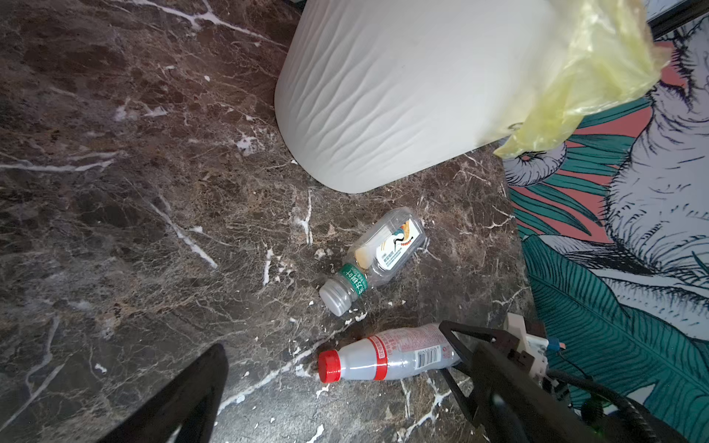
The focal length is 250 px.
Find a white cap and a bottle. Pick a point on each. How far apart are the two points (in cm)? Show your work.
White cap: at (333, 294), depth ≈ 29.1 cm
Bottle: at (382, 250), depth ≈ 31.7 cm
Difference in the image plane ≈ 7.6 cm
Depth difference = 31.7 - 29.1 = 2.6 cm
Distance = sqrt(difference in the image plane^2 + depth difference^2) = sqrt(7.6^2 + 2.6^2) = 8.0 cm
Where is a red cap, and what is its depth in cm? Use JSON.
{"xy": [328, 360], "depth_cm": 27.9}
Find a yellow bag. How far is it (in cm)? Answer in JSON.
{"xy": [614, 63], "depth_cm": 13.1}
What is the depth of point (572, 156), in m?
0.649
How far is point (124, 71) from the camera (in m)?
0.256
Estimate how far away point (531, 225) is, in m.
0.715
